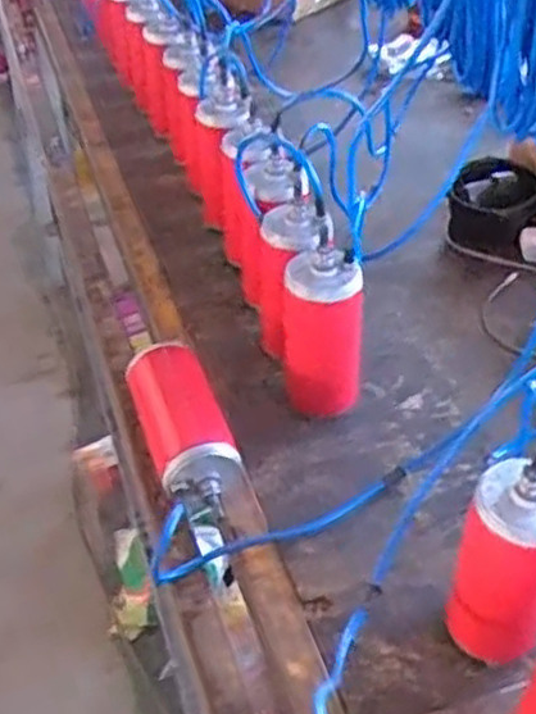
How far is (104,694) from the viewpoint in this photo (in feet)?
5.211

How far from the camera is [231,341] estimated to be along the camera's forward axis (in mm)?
1053

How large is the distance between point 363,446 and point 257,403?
6.36 inches

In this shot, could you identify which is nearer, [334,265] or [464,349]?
[334,265]

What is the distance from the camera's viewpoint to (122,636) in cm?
160.5

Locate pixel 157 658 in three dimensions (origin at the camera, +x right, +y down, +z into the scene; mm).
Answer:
(-189, 517, 1574)

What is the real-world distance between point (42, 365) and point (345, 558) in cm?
144.3

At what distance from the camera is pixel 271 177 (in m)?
0.972

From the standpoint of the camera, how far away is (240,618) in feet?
4.810

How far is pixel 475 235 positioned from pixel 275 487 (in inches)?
19.00

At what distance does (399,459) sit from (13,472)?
3.776ft

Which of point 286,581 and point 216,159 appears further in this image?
point 216,159

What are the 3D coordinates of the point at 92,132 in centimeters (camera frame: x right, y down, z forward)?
(-26.4, -34.0, 137.6)

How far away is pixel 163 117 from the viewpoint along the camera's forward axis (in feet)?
4.506

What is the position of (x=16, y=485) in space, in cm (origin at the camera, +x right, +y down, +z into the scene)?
(-49.8, 25.4, 182.9)

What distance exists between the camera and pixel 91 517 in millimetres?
1741

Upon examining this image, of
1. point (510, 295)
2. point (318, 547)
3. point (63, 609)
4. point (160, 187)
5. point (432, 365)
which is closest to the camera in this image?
point (318, 547)

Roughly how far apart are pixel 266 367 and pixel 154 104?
586mm

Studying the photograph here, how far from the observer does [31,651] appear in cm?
163.4

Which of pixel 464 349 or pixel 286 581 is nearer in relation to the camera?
pixel 286 581

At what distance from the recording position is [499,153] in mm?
1236

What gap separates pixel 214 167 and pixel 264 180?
0.645ft

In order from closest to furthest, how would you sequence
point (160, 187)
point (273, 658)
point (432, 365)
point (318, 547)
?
point (273, 658) < point (318, 547) < point (432, 365) < point (160, 187)
